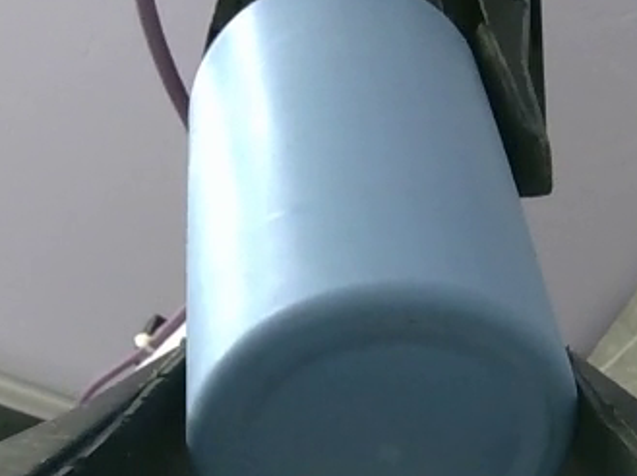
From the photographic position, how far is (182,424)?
126 mm

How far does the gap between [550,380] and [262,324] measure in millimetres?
44

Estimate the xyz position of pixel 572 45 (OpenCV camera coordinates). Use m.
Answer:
(0.248, -0.188, 0.727)

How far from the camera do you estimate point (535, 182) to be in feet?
0.60

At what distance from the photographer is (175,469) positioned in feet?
0.40

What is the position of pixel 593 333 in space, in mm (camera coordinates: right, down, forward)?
(318, 111, 849)

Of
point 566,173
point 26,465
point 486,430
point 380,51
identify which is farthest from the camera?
point 566,173

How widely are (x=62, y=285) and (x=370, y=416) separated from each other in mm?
773

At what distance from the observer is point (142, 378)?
12.5 cm

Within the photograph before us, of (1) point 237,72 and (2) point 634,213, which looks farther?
(2) point 634,213

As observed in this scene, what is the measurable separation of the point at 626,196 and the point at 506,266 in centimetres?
73.4

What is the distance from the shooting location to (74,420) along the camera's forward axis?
105 mm

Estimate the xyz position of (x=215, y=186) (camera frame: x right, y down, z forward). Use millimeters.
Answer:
(-18, -9, 143)

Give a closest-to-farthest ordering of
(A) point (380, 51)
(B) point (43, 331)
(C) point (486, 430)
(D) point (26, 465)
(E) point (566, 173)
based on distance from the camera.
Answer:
(D) point (26, 465) → (C) point (486, 430) → (A) point (380, 51) → (E) point (566, 173) → (B) point (43, 331)

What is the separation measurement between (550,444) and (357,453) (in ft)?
0.10

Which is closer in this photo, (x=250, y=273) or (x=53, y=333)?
(x=250, y=273)

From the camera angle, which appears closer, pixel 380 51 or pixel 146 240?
pixel 380 51

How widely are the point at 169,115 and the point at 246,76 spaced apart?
0.61m

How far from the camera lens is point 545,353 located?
0.359 ft

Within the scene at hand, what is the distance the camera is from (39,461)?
0.09 metres

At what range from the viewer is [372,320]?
0.338 ft

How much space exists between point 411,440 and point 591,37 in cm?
69.6

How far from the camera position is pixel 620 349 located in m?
0.79
